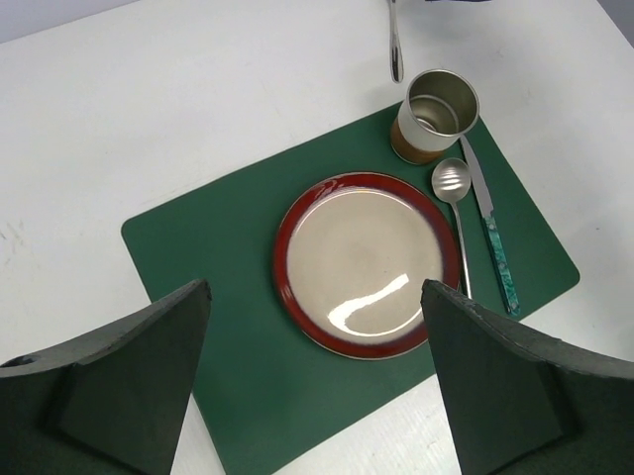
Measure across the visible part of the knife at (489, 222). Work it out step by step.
Actual size ≈ 21.6 cm
Edges: (467, 139), (515, 315)
Apparent size = √((515 - 467)² + (315 - 139)²) = 182 px
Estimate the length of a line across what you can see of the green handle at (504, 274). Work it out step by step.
Actual size ≈ 11.5 cm
Edges: (488, 216), (515, 315)
Apparent size = √((515 - 488)² + (315 - 216)²) = 103 px
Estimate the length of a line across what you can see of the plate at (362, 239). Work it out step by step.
Actual size ≈ 20.0 cm
Edges: (317, 343), (409, 185)
Apparent size = √((409 - 317)² + (343 - 185)²) = 183 px
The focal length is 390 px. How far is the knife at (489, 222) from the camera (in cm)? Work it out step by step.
Distance = focal length × actual size / apparent size = 390 × 21.6 / 182 = 46.3 cm
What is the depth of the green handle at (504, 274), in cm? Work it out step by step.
Distance = focal length × actual size / apparent size = 390 × 11.5 / 103 = 43.5 cm
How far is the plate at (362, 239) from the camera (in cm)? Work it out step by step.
Distance = focal length × actual size / apparent size = 390 × 20.0 / 183 = 42.6 cm
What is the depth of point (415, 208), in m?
0.440
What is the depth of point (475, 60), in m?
0.512
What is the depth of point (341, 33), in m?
0.499
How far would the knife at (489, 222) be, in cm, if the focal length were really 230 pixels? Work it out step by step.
Distance = focal length × actual size / apparent size = 230 × 21.6 / 182 = 27.3 cm
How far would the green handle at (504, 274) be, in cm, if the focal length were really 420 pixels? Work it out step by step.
Distance = focal length × actual size / apparent size = 420 × 11.5 / 103 = 46.9 cm
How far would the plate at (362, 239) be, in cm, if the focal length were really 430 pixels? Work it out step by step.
Distance = focal length × actual size / apparent size = 430 × 20.0 / 183 = 47.0 cm
